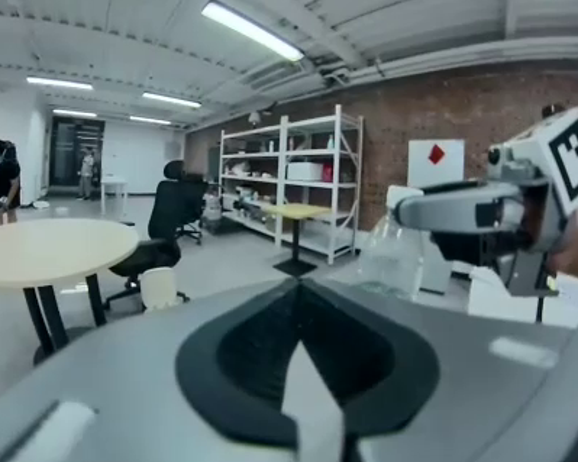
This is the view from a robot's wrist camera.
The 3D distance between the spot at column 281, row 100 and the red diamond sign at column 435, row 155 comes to 293 cm.
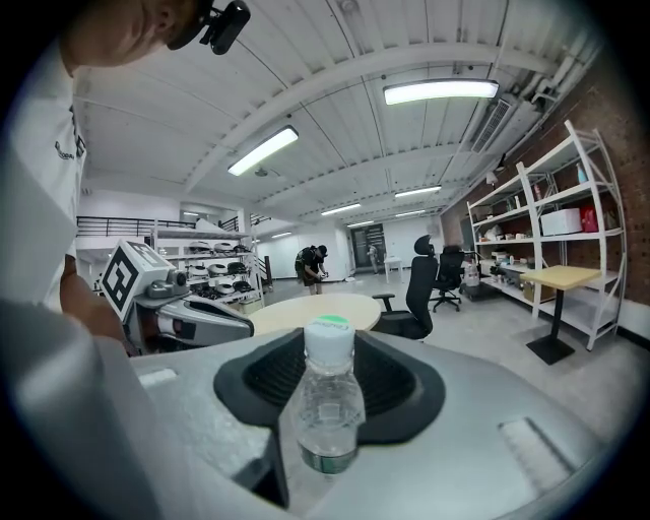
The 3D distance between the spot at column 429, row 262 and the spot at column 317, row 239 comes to 442 cm.
